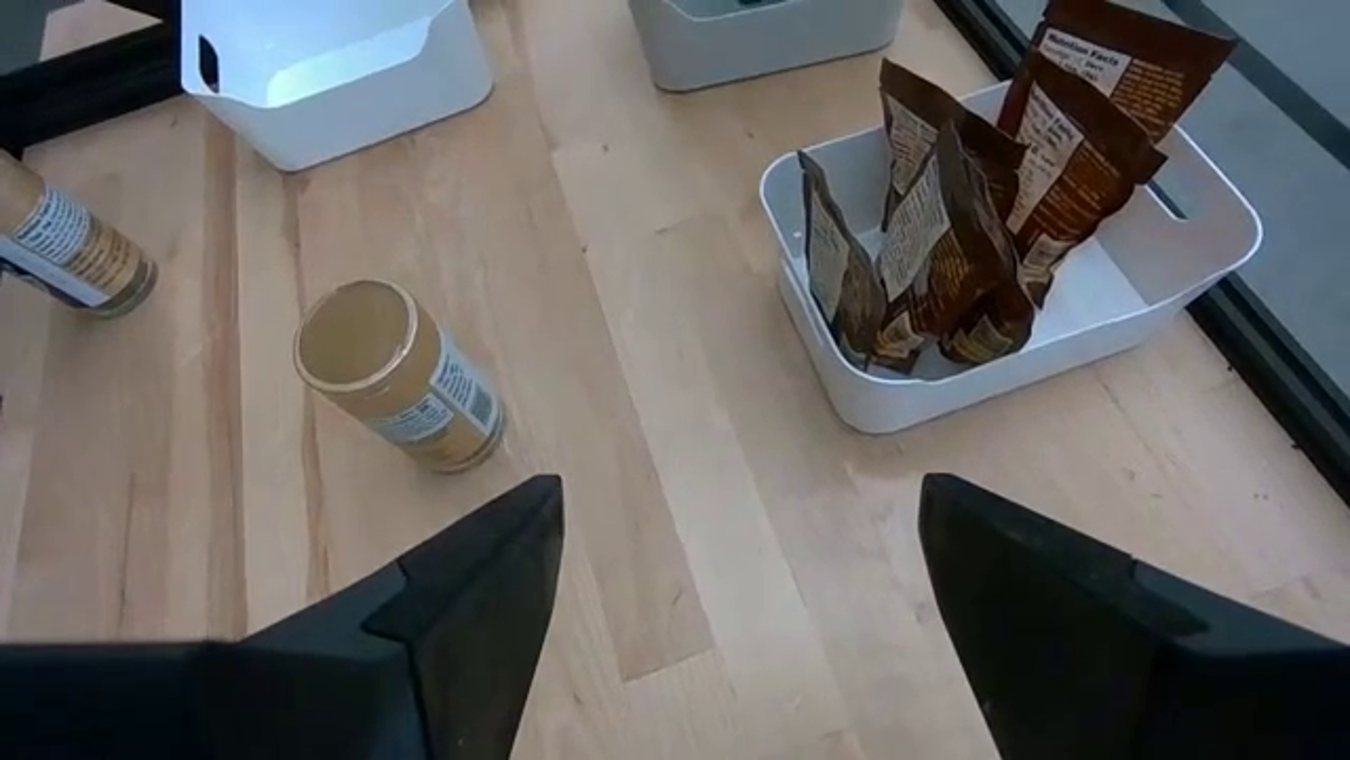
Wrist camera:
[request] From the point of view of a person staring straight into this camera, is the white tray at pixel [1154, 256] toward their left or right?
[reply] left
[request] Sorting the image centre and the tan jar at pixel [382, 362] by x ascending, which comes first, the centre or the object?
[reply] the object
